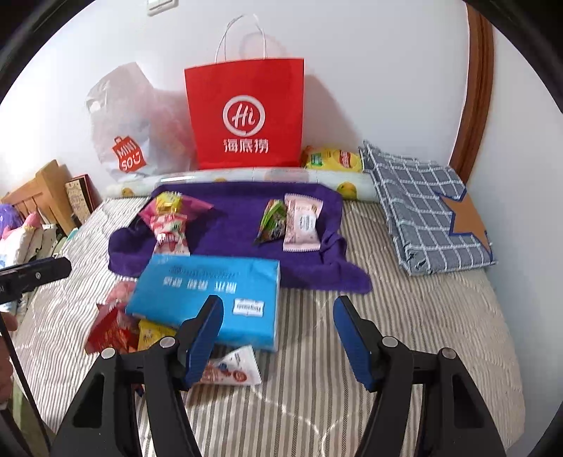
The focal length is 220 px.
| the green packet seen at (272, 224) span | 2.4 inches |
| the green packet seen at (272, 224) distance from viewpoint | 11.9 inches |
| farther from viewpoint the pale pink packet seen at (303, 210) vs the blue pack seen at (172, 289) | the pale pink packet |
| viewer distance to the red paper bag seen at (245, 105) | 13.5 inches |
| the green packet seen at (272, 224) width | 1.4 inches |
